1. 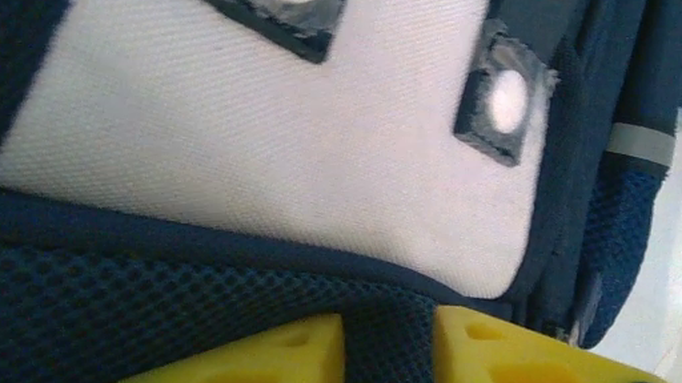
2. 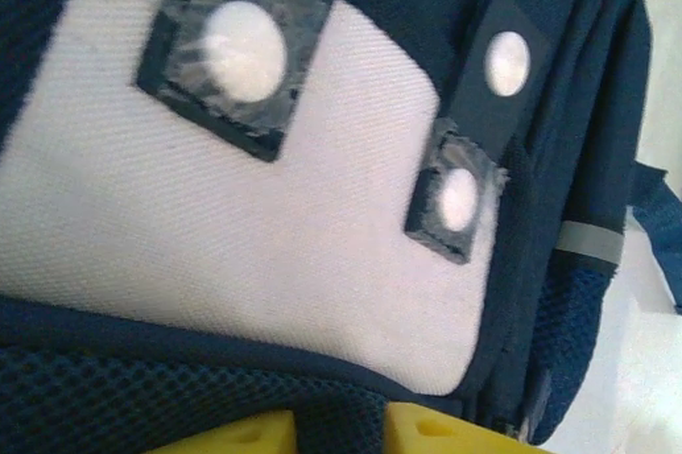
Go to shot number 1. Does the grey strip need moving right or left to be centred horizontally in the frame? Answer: left
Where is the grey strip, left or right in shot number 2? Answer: right
